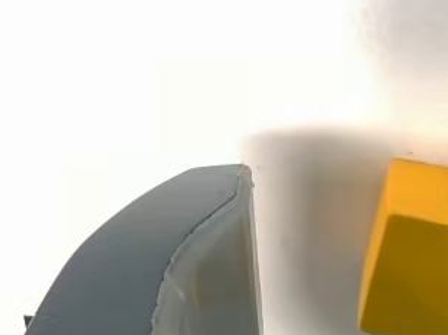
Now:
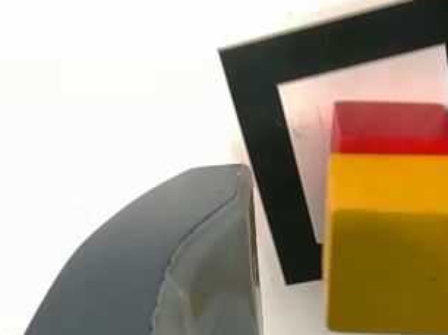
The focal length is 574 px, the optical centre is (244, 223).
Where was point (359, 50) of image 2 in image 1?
out of view
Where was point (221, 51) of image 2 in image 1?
out of view
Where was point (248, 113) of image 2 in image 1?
out of view
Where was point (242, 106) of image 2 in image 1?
out of view
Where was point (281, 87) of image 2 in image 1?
out of view
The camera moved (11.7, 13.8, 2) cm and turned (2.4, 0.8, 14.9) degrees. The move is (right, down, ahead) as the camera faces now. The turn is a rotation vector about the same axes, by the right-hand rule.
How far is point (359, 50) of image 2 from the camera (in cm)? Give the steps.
Same point in image 1: out of view, so can't triangulate
Depth by eye ≈ 20.6 cm
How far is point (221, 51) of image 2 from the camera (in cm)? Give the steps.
Same point in image 1: out of view, so can't triangulate
Depth by eye ≈ 21.0 cm
